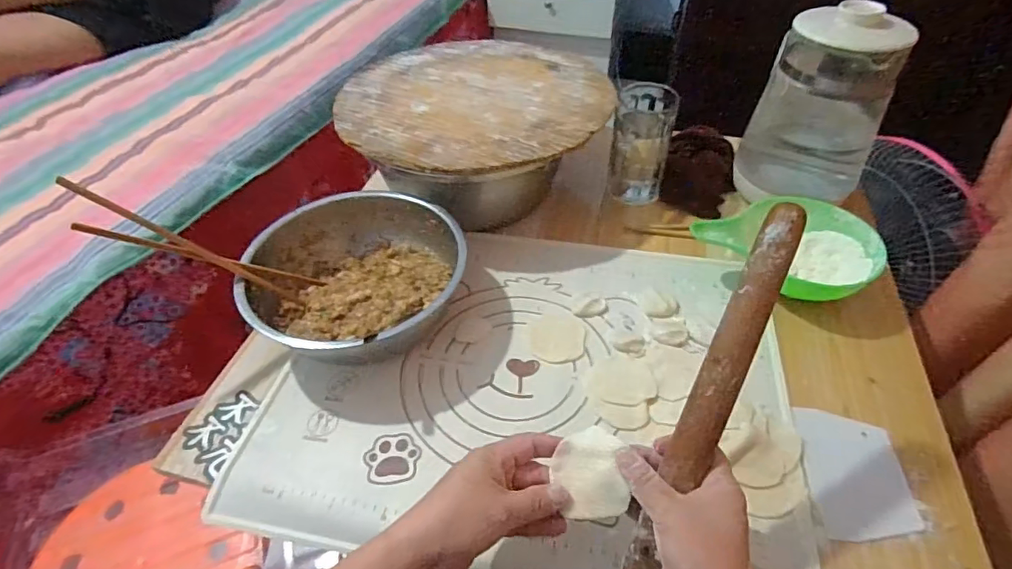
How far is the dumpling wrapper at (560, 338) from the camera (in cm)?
55.7
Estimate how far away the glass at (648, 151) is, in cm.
68.0
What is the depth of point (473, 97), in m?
0.681
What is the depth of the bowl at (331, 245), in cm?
57.2
